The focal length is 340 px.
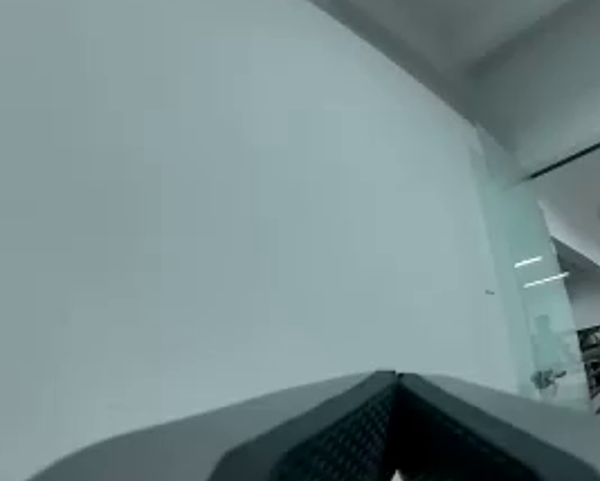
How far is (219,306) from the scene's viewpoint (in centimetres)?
69.4

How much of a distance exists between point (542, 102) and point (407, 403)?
3105 millimetres

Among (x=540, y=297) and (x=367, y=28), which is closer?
(x=540, y=297)

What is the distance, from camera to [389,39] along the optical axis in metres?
1.914

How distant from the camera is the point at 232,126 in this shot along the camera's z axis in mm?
842

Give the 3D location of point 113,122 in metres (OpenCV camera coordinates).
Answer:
(-0.396, -0.233, 0.679)

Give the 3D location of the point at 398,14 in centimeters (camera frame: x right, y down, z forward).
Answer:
(64.5, -166.5, 210.3)

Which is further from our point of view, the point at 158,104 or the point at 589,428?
the point at 158,104

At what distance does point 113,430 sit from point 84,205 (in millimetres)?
384

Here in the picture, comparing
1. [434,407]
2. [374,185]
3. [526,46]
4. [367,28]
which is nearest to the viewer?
[434,407]

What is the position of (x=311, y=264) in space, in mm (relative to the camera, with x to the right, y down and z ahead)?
(26, 58, 844)

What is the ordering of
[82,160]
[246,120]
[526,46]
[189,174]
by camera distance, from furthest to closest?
[526,46], [246,120], [189,174], [82,160]

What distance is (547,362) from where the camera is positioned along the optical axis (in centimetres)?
127.0

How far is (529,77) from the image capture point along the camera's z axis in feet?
7.424

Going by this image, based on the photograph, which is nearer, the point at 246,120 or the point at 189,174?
the point at 189,174

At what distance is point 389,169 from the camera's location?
1153 millimetres

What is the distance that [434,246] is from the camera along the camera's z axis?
45.45 inches

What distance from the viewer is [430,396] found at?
0.086m

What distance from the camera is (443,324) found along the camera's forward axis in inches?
40.83

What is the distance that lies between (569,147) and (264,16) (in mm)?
2465

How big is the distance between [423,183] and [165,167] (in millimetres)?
937

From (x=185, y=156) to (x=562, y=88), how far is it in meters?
2.876

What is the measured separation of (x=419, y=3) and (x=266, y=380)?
2.626 m
